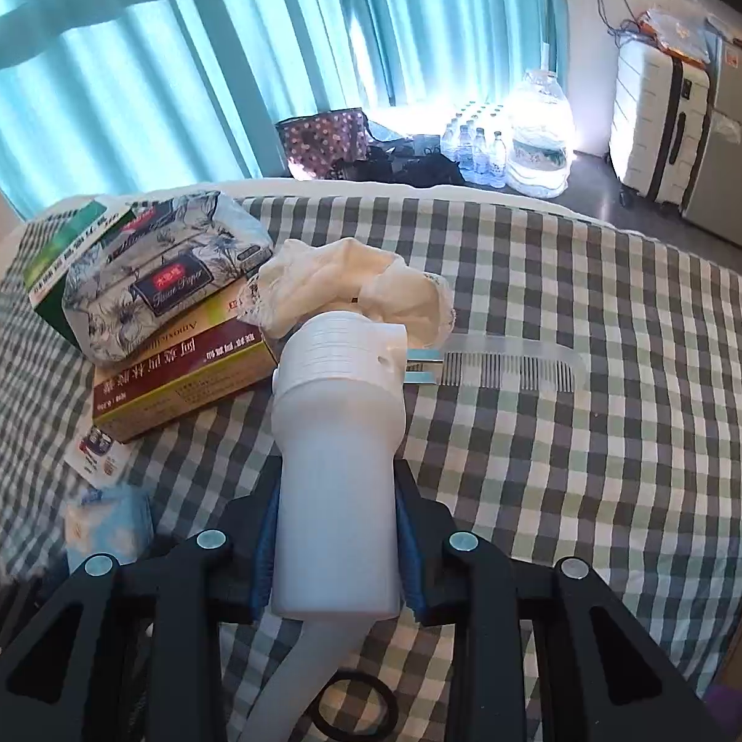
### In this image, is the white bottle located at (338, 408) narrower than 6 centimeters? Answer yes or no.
yes

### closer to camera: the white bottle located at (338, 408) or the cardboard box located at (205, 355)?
the white bottle

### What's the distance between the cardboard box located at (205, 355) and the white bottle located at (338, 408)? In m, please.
0.091 meters

